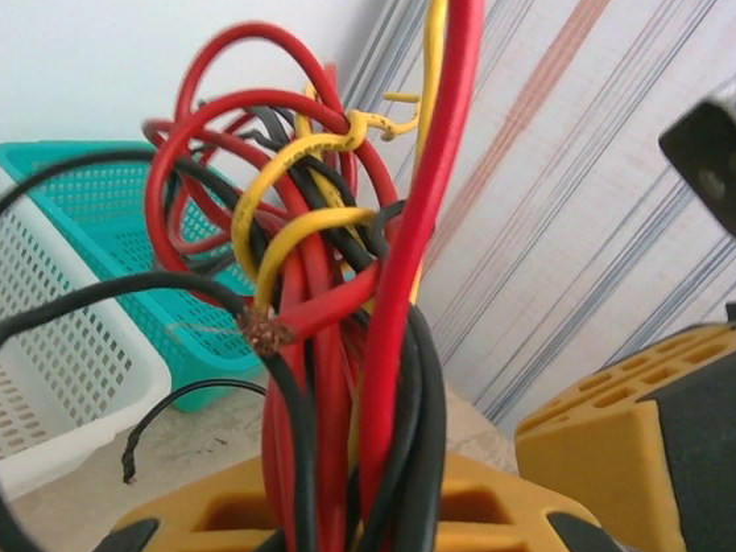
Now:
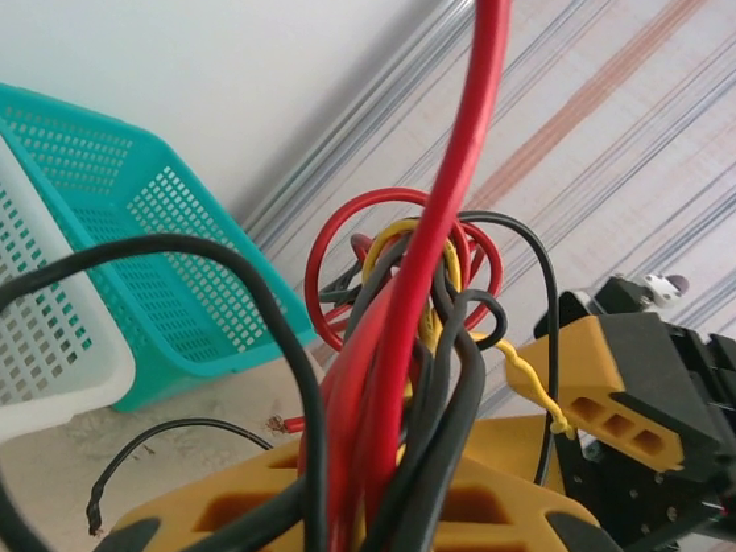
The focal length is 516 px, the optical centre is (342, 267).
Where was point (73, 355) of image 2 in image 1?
[120, 376]
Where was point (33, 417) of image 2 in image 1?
[78, 443]
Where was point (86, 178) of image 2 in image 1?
[124, 204]
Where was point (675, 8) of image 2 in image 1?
out of view
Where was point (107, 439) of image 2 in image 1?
[180, 438]
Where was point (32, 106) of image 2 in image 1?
[53, 154]
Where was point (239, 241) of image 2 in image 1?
hidden
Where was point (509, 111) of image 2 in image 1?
[525, 16]
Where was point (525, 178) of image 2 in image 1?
[557, 85]
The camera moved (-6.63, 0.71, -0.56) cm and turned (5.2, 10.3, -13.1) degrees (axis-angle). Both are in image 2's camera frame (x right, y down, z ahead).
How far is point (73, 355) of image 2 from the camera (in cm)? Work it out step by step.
Same point in image 1: (120, 376)
Lens distortion: small
With the camera's turn undone = (120, 376) rotated by (-5.2, -10.3, 13.1) degrees = (-34, 368)
Parallax in x = -34 − 73 = -107 px
Pixels from centre = -34 − 342 = -376 px
Depth = (focal length × move right − pixels from centre × move ahead) / parallax = (516 × (-6.63) − (-376) × (-0.56)) / (-107) = (-3421.08 − 210.56) / (-107) = -3631.64 / (-107) = 33.9 cm
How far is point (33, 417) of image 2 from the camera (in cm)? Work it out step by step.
Same point in image 1: (78, 443)
Lens distortion: small
With the camera's turn undone = (78, 443) rotated by (-5.2, -10.3, 13.1) degrees = (-110, 436)
Parallax in x = -110 − 33 = -143 px
Pixels from centre = -110 − 342 = -452 px
Depth = (focal length × move right − pixels from centre × move ahead) / parallax = (516 × (-6.63) − (-452) × (-0.56)) / (-143) = (-3421.08 − 253.12) / (-143) = -3674.2 / (-143) = 25.7 cm
